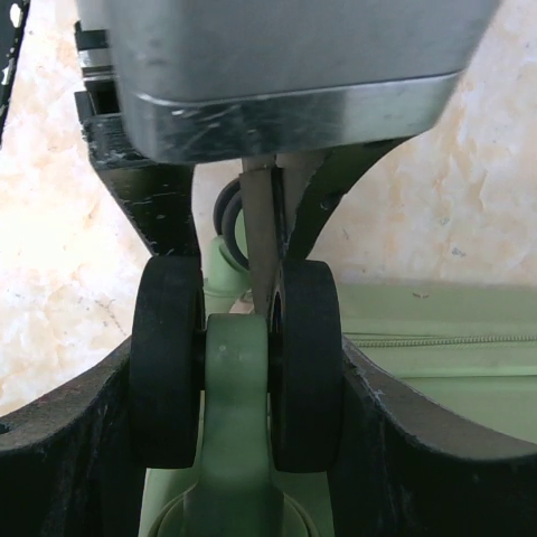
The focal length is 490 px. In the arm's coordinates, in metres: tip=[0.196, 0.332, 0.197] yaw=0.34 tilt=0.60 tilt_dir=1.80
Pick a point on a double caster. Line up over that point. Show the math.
Double caster: at (304, 358)
Spot straight below the gripper: (240, 338)
Error right in the picture ≈ 0.011 m
Error up in the picture ≈ 0.015 m (measured parallel to the ground, though from here the point appears below the landing spot)
Picture right, in the arm's axes = (cos(yaw), sin(yaw)) = (cos(0.34), sin(0.34)) = (0.943, 0.333)
Picture up, in the arm's axes = (-sin(yaw), cos(yaw)) = (-0.333, 0.943)
Move = error right × picture right + error up × picture up = 0.011 × (0.943, 0.333) + 0.015 × (-0.333, 0.943) = (0.005, 0.018) m
Target = tip + move = (0.196, 0.332) + (0.005, 0.018) = (0.201, 0.350) m
Distance to move = √(0.005² + 0.018²) = 0.019 m
Lined up to begin with (within 0.02 m)? 0.019 < 0.02, so yes
